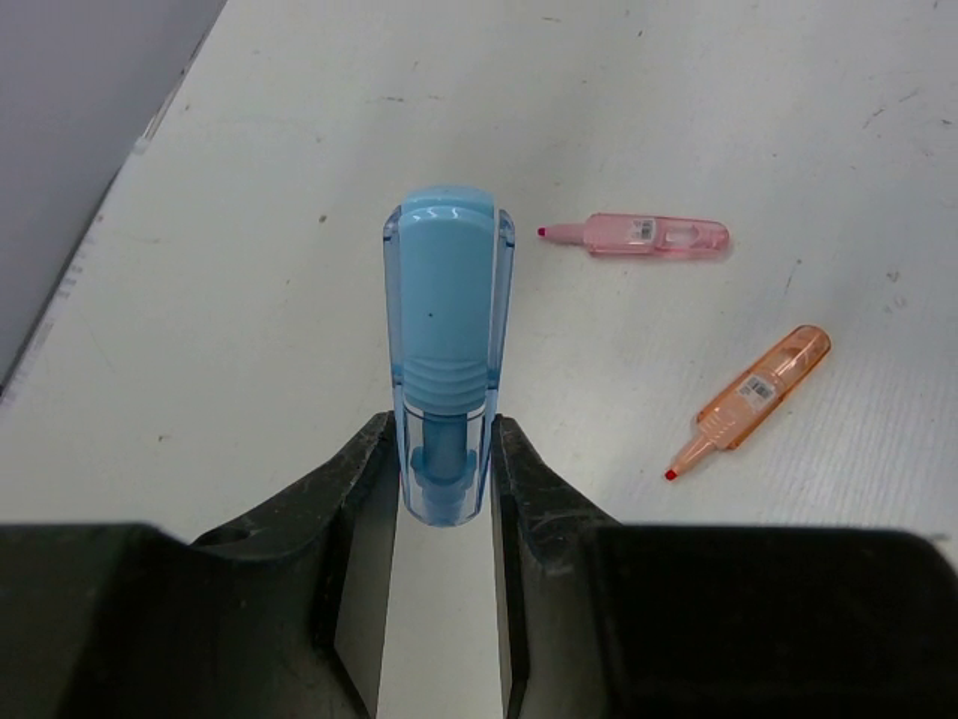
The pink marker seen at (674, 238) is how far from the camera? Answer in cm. 35.8 centimeters.
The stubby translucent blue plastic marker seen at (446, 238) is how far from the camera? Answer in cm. 11.6 centimeters.
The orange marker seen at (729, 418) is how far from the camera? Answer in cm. 31.9 centimeters.
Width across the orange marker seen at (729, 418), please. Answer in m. 0.024 meters.
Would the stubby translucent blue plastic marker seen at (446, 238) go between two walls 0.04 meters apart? Yep.
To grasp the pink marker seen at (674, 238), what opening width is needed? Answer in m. 0.024 meters.
